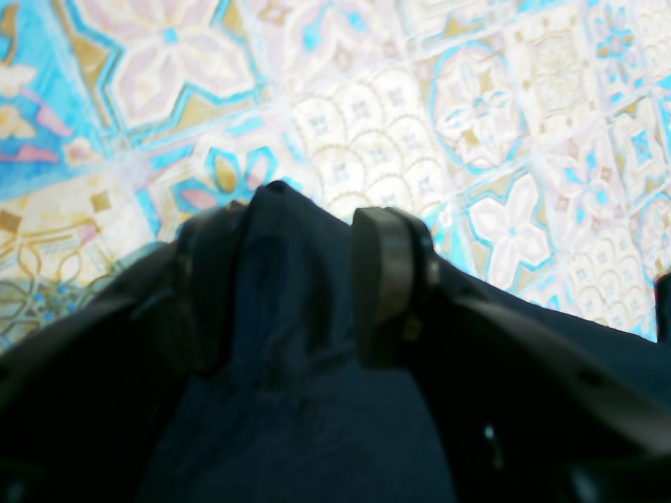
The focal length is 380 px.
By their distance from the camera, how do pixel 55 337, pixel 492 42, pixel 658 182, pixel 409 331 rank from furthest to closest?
1. pixel 658 182
2. pixel 492 42
3. pixel 409 331
4. pixel 55 337

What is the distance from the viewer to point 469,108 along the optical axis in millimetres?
260

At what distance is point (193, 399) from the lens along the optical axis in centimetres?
16.3

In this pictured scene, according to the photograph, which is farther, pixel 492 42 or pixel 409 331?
pixel 492 42

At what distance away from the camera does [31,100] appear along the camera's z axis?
0.474 ft

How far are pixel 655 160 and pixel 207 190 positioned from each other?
404mm

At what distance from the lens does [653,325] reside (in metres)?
0.370

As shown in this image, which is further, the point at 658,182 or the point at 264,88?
the point at 658,182

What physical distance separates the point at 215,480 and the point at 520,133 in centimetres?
29.0

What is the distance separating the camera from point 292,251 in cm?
17.7

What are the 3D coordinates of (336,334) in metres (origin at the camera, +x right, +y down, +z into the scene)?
(0.000, 0.040, 0.185)

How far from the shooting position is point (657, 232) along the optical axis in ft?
1.222

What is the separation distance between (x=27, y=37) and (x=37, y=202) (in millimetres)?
67

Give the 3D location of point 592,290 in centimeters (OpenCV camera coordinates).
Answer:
(20.8, 3.2, 32.6)

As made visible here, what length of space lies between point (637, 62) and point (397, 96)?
26.7 centimetres

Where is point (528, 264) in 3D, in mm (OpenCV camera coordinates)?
(139, 9, 289)

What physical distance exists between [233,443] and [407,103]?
0.691ft

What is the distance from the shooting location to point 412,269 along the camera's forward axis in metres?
0.084

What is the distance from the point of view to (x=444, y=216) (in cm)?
25.1

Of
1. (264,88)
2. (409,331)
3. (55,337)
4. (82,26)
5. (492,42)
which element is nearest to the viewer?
(55,337)

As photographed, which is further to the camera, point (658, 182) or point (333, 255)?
point (658, 182)

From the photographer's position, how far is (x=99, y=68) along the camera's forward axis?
15.6 cm

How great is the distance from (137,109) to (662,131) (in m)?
0.446
